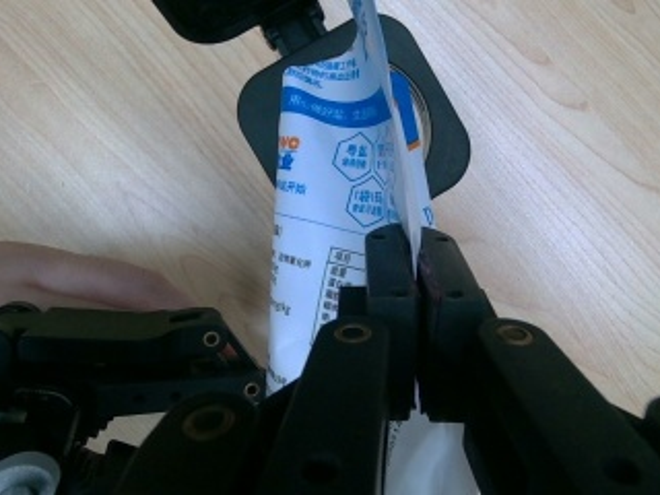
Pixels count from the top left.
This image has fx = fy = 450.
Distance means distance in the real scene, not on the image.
<question>What is the distance between the spot at (595, 137) and the spot at (378, 194), measured point to point?</question>
<answer>Around 18.5 cm, point to point.</answer>
<question>What is the distance between the spot at (463, 409) and the spot at (238, 178), measured point to point?</question>
<answer>Around 19.8 cm, point to point.</answer>
<question>What is the distance between the spot at (166, 141) and the spot at (1, 324), measured point to point?</question>
<answer>Around 14.7 cm, point to point.</answer>
<question>Say the depth of the spot at (1, 324).</question>
<answer>Its depth is about 12.7 cm.</answer>
<question>Distance of the spot at (378, 194) from the lens?</question>
<answer>Its depth is about 12.9 cm.</answer>
<question>Which is nearer to the camera, would you say: the spot at (463, 409) or the spot at (595, 137)?</question>
<answer>Looks like the spot at (463, 409).</answer>
